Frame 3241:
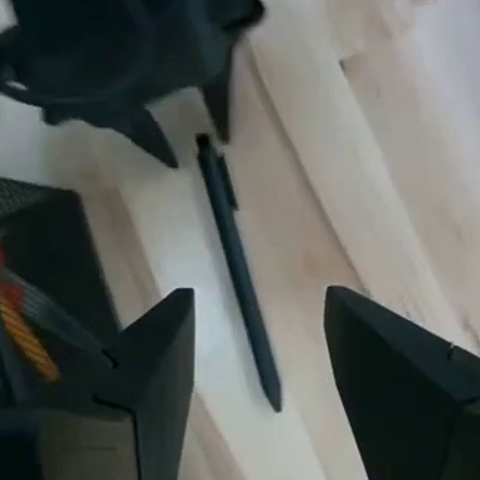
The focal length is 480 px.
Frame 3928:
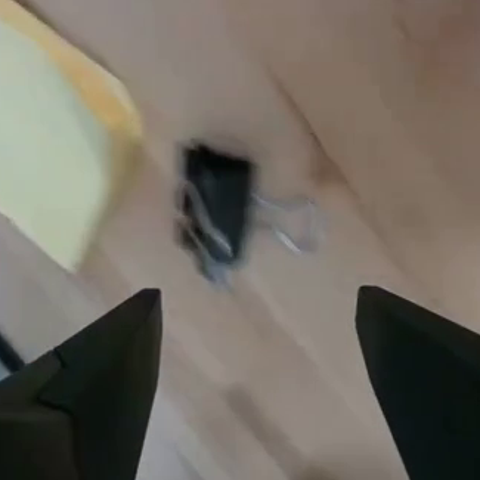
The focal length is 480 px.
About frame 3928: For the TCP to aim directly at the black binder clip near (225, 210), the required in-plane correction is 10 mm to the left and 15 mm up.
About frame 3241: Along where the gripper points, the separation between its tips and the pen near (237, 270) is 130 mm.
